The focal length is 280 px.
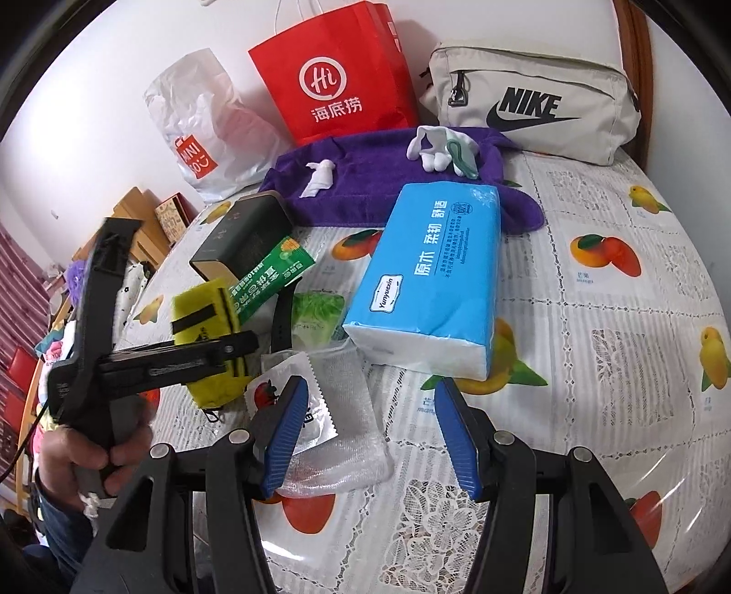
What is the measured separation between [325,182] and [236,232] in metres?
0.168

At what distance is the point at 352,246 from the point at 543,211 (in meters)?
0.216

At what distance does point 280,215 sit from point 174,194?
76.0 centimetres

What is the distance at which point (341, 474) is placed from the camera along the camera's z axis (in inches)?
6.51

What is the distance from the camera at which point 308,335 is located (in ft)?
0.692

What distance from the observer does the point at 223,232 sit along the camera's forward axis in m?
0.286

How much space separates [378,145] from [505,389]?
41.9 cm

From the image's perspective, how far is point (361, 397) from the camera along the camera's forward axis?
0.193 m

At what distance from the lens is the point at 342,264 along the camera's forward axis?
0.287 metres

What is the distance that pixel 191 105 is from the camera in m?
0.321

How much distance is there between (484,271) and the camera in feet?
0.524

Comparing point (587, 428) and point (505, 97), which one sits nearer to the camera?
point (587, 428)

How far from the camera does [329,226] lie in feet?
1.081

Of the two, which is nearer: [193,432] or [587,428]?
[587,428]

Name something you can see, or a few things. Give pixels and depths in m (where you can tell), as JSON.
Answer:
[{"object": "grey Nike bag", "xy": [535, 105], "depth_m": 0.264}, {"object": "fruit-print tablecloth", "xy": [617, 343]}, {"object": "clear plastic packet", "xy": [329, 425]}, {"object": "small white cloth", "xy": [320, 178], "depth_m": 0.386}, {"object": "blue tissue pack", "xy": [434, 279], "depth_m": 0.165}, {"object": "purple towel", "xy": [379, 183], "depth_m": 0.353}]

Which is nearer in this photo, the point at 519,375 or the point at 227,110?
the point at 519,375

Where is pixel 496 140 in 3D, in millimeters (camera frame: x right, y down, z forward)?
(165, -224, 294)

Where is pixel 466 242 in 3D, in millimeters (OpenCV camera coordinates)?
(63, -45, 175)
